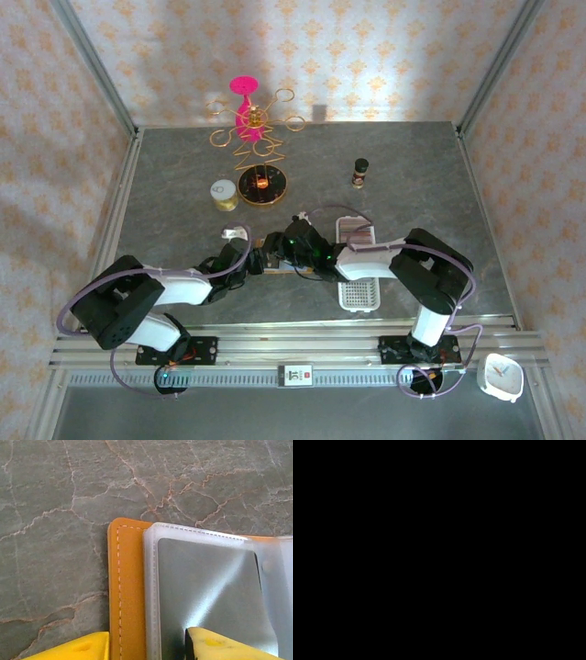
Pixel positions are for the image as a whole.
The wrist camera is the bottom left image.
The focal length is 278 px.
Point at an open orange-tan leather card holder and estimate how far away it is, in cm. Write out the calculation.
Location: (124, 605)
Edges: (109, 613), (144, 614)
Apparent size = sqrt((144 - 109)**2 + (614 - 613)**2) = 35 px
Physical size ~ 1.3 cm
Depth = focal length * physical size / apparent size = 278 * 1.3 / 35 = 10.3 cm
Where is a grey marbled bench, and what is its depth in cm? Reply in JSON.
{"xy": [32, 477], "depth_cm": 10.1}
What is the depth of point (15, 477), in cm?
9.9
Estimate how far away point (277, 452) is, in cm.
16.8
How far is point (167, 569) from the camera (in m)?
0.105
